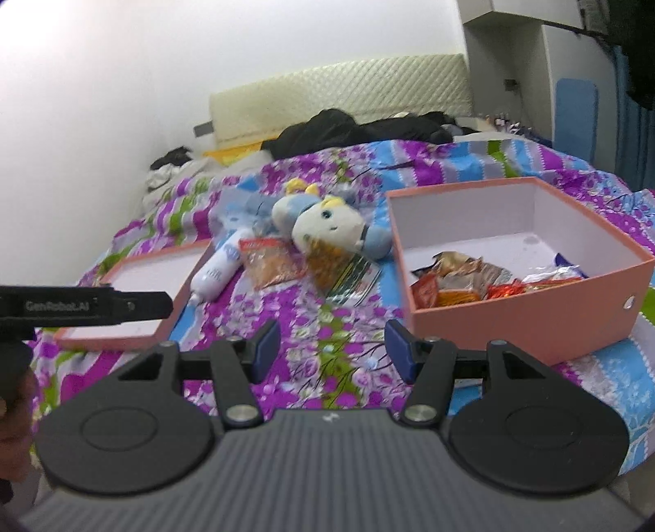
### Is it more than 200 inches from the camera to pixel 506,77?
No

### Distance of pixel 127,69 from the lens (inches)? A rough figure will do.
58 inches

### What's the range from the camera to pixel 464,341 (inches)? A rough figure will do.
10 inches

